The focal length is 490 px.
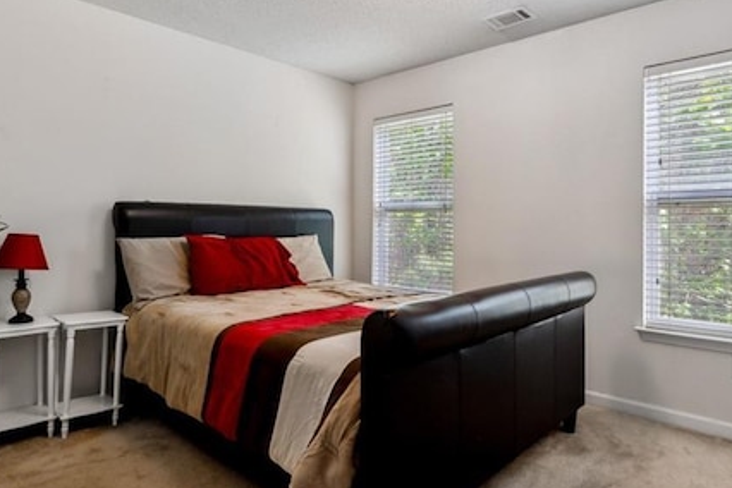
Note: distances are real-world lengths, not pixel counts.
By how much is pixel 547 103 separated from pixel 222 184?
2.40 meters

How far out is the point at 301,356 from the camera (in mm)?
1864

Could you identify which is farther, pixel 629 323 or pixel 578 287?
pixel 629 323

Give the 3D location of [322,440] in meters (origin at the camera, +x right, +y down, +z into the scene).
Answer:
(-0.13, 0.62, 1.59)

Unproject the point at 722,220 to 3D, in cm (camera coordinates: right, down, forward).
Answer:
(194, -12, 244)

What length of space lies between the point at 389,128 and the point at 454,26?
1276mm

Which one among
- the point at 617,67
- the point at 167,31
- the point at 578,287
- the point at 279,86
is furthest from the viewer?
the point at 279,86

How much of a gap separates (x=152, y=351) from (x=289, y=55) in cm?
238

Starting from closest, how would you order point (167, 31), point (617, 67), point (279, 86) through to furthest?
point (617, 67) → point (167, 31) → point (279, 86)

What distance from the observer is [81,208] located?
311cm

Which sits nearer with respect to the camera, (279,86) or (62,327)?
(62,327)

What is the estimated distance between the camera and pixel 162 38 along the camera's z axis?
3357 mm

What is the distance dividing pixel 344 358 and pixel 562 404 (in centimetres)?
131

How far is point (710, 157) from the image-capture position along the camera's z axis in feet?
8.05

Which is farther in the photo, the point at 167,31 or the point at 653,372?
the point at 167,31

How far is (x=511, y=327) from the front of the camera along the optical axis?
1.91 m

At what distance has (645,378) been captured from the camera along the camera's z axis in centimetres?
273

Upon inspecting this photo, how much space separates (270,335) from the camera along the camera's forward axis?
209 cm

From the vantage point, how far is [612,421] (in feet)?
8.79

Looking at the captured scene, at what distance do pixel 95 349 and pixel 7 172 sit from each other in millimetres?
1115

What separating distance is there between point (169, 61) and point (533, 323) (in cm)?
291

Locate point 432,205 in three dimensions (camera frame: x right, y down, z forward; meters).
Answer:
(0.56, -0.32, 3.92)

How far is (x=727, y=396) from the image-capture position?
2.42 meters
